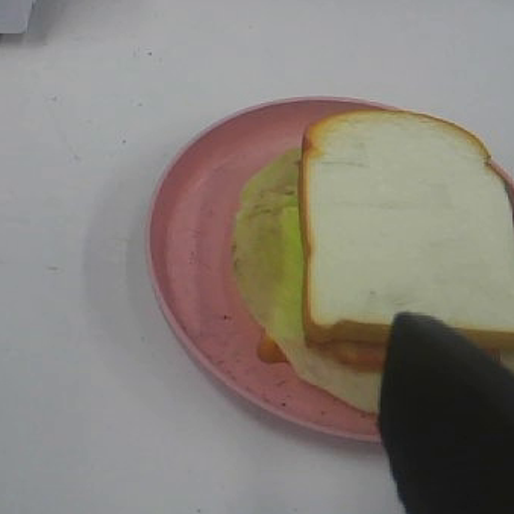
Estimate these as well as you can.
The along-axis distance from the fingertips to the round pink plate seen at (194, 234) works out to 28 centimeters.
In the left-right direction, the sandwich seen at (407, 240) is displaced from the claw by 12 centimeters right.
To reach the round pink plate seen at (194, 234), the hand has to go right.
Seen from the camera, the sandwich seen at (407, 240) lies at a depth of 37 centimeters.
